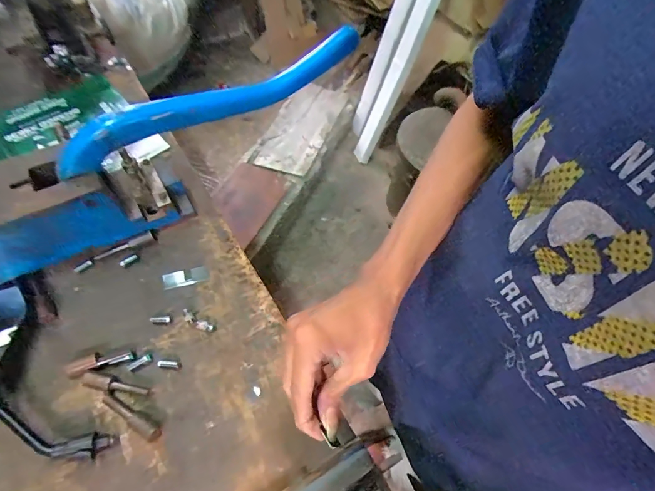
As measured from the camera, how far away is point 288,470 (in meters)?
0.413

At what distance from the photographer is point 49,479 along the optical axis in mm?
405

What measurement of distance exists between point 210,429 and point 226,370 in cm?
6.9

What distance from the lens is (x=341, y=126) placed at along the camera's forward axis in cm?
179.9

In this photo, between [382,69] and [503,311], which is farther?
[382,69]

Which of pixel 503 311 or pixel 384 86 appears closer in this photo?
pixel 503 311

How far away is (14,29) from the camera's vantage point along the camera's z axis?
0.673 metres

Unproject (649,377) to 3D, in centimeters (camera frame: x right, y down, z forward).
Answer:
(14.1, 5.8, 16.0)

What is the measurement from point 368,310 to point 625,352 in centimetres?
16.4

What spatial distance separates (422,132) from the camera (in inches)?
52.45

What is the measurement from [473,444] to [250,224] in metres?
1.228

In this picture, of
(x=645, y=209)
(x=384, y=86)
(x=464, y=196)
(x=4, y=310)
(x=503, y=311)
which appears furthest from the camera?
(x=384, y=86)

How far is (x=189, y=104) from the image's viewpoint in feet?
1.641

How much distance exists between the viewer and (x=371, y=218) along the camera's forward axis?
1567mm

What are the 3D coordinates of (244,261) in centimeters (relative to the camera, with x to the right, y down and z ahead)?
(-12.7, 2.4, 55.9)

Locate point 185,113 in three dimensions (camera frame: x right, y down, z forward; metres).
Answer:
(-0.195, -0.181, 0.501)

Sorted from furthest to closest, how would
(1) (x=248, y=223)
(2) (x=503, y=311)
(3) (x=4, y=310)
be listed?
(1) (x=248, y=223), (3) (x=4, y=310), (2) (x=503, y=311)

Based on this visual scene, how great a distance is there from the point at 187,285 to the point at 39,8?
657mm

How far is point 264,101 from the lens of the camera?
1.861ft

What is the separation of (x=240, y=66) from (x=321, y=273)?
197.3cm

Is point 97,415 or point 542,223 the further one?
point 97,415

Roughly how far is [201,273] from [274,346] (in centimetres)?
15.9

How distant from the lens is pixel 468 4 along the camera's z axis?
1.266m
